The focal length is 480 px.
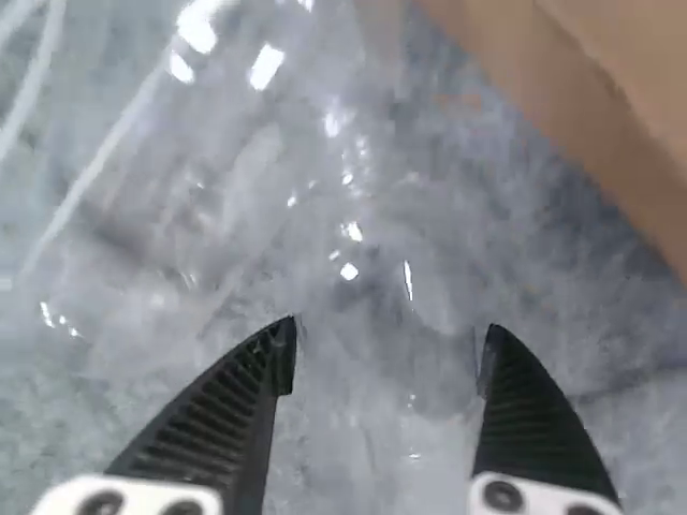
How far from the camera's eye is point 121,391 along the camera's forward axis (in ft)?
0.477

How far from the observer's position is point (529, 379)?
108mm

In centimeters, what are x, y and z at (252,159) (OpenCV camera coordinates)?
(-2.6, -2.6, 12.6)

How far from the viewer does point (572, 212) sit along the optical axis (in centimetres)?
13.4

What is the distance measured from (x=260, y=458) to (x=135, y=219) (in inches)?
2.82

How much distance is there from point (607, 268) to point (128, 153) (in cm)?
13.4

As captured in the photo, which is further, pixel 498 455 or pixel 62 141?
pixel 62 141

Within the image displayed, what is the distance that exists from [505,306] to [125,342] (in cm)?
11.1

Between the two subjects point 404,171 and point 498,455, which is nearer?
point 498,455

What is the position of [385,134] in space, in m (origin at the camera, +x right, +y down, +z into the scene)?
(0.009, -0.032, 0.126)

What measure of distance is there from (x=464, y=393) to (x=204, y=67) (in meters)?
0.117

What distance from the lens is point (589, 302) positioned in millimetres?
141

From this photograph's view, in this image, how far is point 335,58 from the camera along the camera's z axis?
119 mm

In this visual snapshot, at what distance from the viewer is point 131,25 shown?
0.114 metres

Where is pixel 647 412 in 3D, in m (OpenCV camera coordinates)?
(0.093, 0.049, 0.154)

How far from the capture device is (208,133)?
0.124m

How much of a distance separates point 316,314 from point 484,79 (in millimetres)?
78

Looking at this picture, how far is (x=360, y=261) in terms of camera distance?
13.7cm

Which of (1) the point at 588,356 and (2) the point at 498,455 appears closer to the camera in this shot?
(2) the point at 498,455

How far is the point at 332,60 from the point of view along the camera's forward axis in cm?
11.9

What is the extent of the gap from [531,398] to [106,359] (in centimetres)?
11.6
